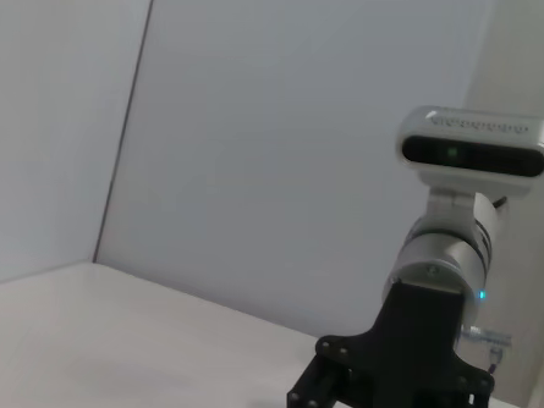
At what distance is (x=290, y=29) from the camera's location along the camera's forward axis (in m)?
0.906

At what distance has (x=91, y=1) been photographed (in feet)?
2.581

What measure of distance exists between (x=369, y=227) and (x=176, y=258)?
248 mm

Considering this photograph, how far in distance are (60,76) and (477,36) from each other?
477mm

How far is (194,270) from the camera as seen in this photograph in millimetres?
947

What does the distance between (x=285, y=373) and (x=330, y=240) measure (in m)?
0.209

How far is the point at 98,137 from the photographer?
2.865 ft

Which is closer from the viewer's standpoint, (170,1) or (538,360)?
(170,1)

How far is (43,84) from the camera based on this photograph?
0.740 m

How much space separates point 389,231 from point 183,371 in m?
0.336

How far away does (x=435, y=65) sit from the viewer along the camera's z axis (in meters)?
0.892

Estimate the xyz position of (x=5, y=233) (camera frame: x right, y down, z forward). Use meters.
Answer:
(-0.263, 0.030, 0.741)

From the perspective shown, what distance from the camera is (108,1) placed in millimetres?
819

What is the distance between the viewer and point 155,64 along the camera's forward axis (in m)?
0.921

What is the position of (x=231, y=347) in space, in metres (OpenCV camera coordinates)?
(-0.044, 0.156, 0.803)

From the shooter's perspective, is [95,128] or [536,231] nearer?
[95,128]

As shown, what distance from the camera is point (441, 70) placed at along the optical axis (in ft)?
2.926

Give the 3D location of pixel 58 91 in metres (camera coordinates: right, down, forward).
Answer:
(-0.218, -0.115, 0.768)

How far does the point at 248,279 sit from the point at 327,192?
5.82 inches

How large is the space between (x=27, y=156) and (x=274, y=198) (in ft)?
1.009

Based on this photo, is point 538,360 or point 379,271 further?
point 538,360
